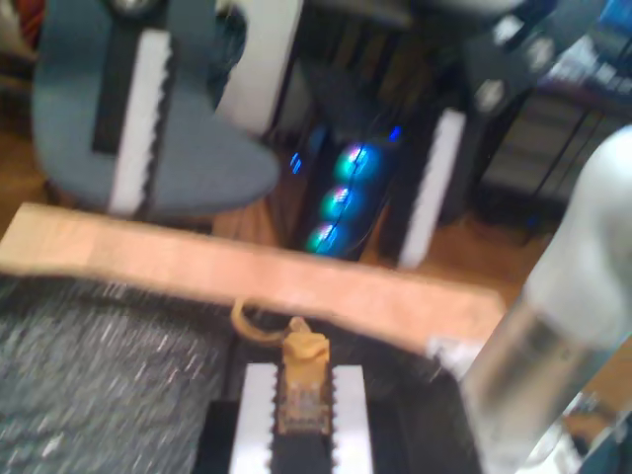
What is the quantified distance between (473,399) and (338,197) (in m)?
1.088

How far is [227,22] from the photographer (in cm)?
149.6

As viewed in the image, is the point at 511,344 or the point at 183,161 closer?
the point at 511,344

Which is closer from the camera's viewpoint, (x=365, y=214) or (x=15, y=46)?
(x=15, y=46)

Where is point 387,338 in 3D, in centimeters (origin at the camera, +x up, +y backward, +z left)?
(-8.8, -54.8, -6.4)

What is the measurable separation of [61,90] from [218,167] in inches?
14.43

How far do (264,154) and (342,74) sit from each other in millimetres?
615

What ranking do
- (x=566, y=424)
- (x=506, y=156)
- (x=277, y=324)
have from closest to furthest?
(x=277, y=324), (x=566, y=424), (x=506, y=156)

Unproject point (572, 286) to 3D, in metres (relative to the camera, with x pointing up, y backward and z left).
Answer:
(-0.036, -0.477, -0.200)

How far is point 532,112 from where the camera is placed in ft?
7.189

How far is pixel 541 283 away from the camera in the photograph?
50.3cm

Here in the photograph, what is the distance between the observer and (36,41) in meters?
1.289

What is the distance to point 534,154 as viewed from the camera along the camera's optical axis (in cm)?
231.2

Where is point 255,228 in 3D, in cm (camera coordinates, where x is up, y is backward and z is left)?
(4.0, -187.0, 19.2)

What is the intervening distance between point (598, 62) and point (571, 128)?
0.299 metres

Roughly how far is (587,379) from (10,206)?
4.936ft

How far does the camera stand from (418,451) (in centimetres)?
46.1

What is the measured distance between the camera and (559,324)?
1.614 feet

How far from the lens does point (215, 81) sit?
157.2 centimetres

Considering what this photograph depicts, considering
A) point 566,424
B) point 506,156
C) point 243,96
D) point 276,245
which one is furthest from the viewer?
point 506,156

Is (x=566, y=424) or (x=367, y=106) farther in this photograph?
(x=367, y=106)

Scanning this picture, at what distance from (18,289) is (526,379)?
0.421 metres

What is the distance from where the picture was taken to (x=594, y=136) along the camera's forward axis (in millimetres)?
2268
